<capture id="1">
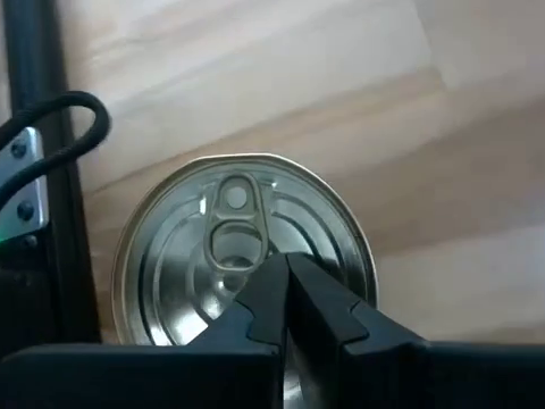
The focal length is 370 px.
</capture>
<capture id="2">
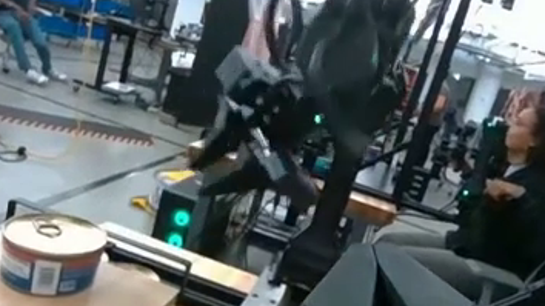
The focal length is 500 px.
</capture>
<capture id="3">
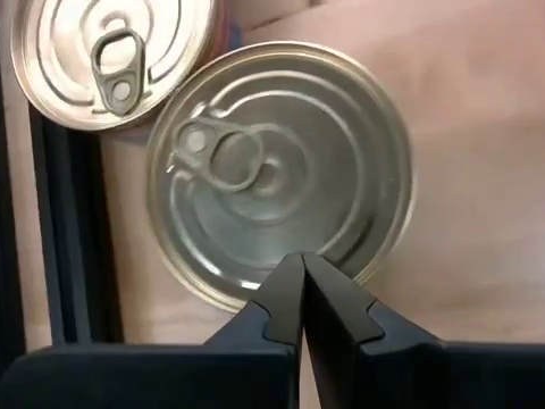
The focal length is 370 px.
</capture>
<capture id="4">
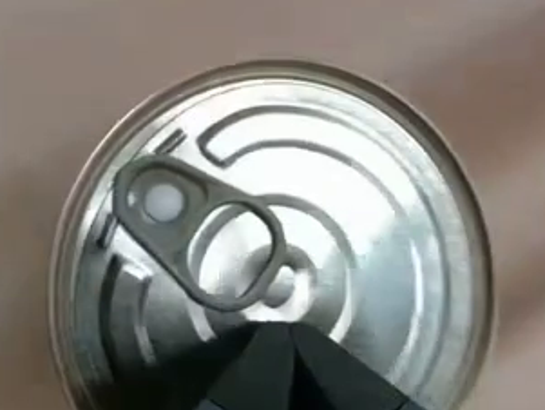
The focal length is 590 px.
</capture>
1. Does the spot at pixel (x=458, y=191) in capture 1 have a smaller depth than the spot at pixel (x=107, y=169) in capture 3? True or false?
true
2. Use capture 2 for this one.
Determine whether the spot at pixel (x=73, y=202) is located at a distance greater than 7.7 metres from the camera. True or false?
false
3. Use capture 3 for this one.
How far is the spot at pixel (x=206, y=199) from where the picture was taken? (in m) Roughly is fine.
0.14 metres
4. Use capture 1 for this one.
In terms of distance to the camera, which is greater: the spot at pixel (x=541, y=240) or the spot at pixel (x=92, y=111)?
the spot at pixel (x=92, y=111)
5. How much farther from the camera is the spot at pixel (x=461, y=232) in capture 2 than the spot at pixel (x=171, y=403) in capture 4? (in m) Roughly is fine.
1.91 metres
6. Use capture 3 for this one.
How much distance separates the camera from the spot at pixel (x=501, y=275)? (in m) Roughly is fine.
0.13 metres
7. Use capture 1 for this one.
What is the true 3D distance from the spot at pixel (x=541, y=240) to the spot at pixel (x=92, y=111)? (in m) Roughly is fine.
0.21 metres
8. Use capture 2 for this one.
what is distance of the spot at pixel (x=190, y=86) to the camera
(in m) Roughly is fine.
5.21 metres
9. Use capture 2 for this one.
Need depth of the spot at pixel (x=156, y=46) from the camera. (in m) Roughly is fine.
5.49 metres
